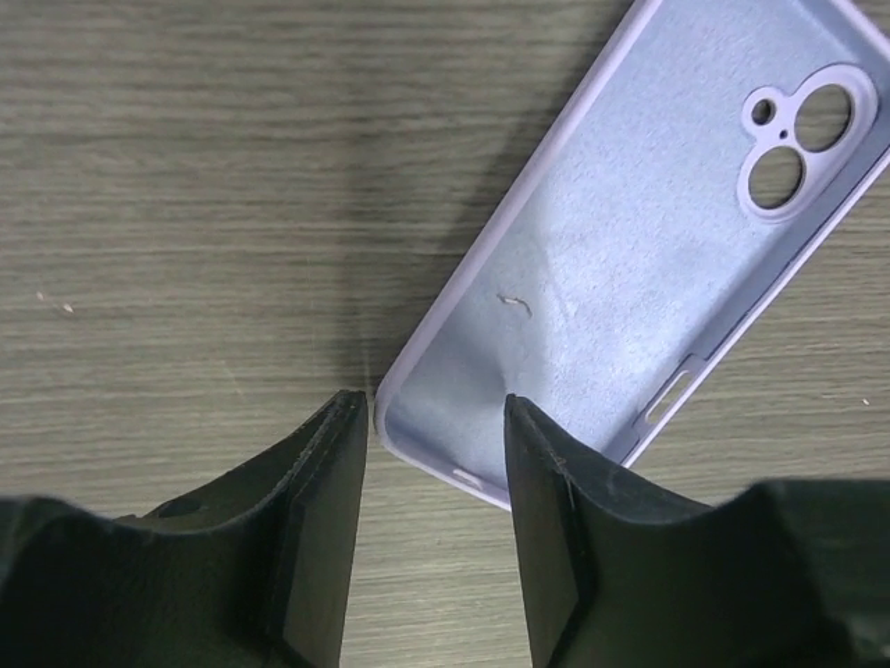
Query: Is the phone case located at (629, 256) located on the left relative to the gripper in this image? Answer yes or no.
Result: no
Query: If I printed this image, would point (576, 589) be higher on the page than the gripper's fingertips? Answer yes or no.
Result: no
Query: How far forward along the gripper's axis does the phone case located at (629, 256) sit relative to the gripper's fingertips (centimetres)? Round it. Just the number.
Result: 3
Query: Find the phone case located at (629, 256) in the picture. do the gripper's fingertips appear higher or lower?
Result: lower
